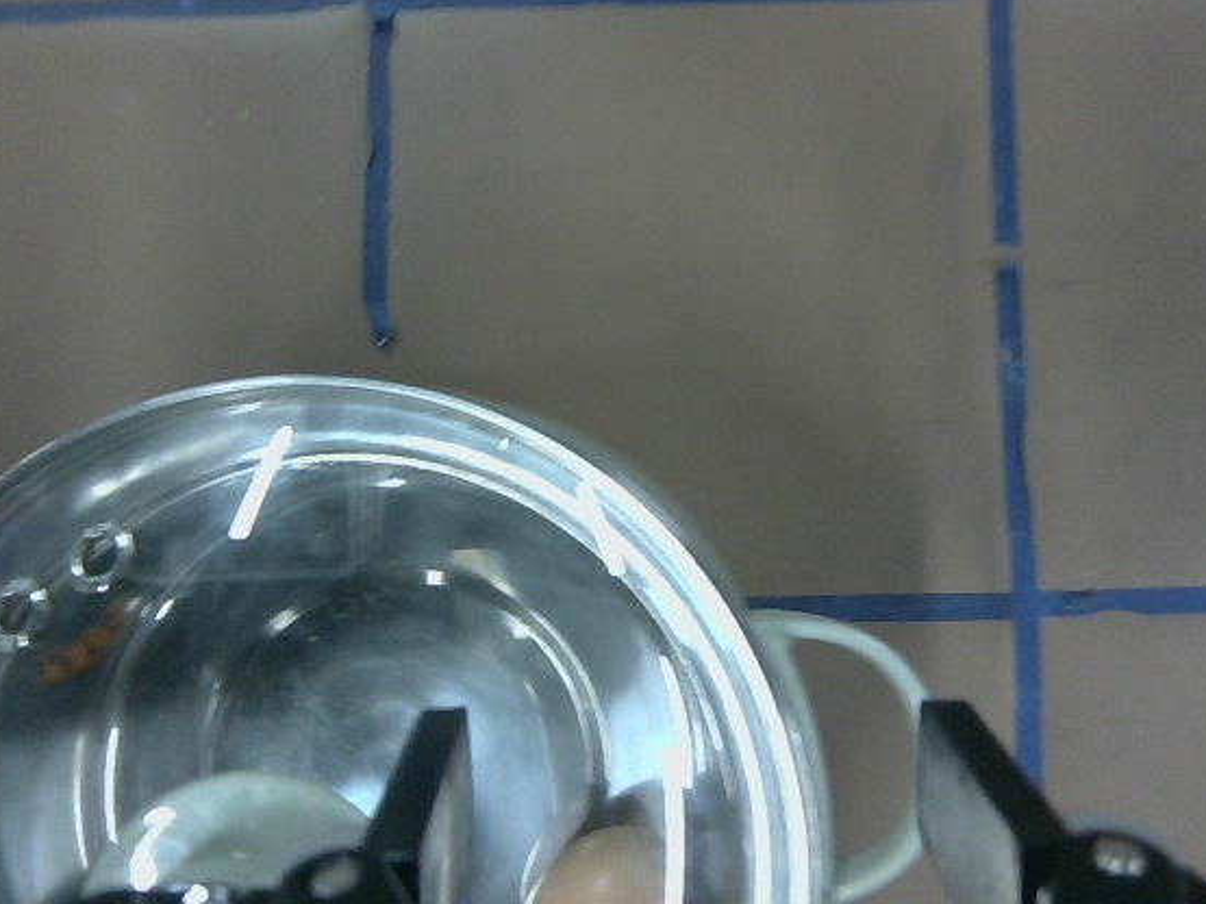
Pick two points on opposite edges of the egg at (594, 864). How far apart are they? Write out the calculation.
True size ~ 3.4 cm
Edge pixels: (553, 864), (663, 864)
Size in the image = 663 - 553 = 110 px
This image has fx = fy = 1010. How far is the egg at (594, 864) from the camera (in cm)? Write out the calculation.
Distance from the camera = focal length * true size / size in the image = 1010 * 3.4 / 110 = 31.2 cm
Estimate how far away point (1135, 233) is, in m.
0.384
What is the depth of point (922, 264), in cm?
38.5
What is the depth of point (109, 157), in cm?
39.5
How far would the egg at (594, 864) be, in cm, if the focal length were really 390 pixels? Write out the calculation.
Distance from the camera = focal length * true size / size in the image = 390 * 3.4 / 110 = 12.1 cm
